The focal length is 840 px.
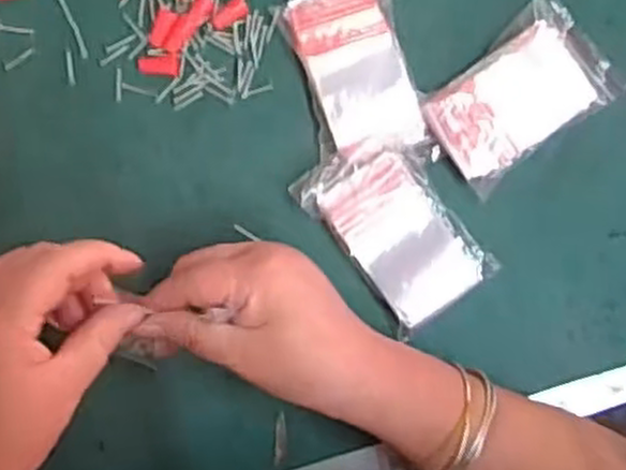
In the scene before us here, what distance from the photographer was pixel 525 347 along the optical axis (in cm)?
49.3

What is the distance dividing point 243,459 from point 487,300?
6.61 inches

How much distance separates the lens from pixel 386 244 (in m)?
0.482

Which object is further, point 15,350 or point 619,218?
point 619,218

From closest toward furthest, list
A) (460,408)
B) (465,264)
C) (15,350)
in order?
(15,350), (460,408), (465,264)

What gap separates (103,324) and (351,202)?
159 millimetres

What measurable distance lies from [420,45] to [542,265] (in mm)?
153

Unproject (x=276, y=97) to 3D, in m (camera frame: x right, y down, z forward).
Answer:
(-0.021, -0.082, 0.506)

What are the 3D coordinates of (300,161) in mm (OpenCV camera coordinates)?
(-6, -44, 503)

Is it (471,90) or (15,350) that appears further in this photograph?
(471,90)

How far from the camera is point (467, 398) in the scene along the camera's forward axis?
0.436 metres

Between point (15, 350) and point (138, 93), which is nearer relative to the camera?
point (15, 350)

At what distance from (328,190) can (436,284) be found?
83mm

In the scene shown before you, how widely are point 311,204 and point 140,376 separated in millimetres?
138

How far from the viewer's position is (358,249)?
0.484m

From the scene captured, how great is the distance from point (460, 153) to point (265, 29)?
139 mm

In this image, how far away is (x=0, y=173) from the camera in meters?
0.507

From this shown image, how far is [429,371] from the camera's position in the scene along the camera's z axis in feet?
1.431

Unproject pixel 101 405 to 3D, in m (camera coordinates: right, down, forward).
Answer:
(-0.119, 0.097, 0.493)

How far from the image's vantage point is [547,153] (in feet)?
1.627

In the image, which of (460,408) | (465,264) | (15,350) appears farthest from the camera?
(465,264)

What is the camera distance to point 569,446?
44.0cm

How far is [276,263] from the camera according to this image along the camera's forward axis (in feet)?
1.371
